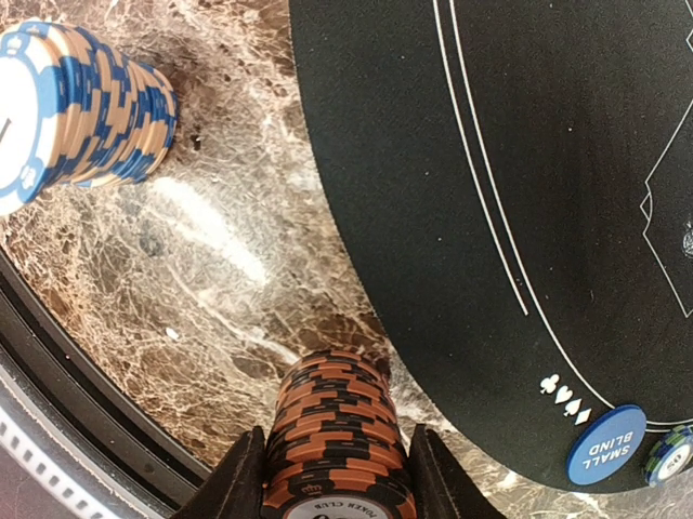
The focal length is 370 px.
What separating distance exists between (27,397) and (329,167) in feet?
0.600

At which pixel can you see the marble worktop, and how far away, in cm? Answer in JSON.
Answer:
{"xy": [238, 249], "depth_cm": 11.5}

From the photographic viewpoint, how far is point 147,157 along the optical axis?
0.314 ft

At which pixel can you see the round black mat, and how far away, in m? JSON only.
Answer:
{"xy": [487, 162], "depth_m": 0.105}

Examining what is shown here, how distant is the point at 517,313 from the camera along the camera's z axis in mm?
117

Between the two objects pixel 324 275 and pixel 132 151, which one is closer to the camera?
pixel 132 151

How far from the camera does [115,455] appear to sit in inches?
5.54

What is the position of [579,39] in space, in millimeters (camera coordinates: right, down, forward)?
(84, -76, 93)

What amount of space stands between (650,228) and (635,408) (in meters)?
0.086

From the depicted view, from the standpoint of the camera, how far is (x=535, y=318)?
0.118 metres

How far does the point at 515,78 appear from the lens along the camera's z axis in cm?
9.8

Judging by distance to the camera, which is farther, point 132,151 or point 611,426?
point 611,426

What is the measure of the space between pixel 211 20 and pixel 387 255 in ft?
0.311

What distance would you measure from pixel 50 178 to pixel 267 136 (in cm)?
6.5

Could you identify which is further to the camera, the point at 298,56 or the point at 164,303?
the point at 164,303

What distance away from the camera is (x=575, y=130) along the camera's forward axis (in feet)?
0.333

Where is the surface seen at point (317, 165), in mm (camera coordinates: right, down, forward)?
(-6, -28, 107)

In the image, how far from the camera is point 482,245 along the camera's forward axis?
11.2 cm

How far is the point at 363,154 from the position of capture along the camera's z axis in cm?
10.6
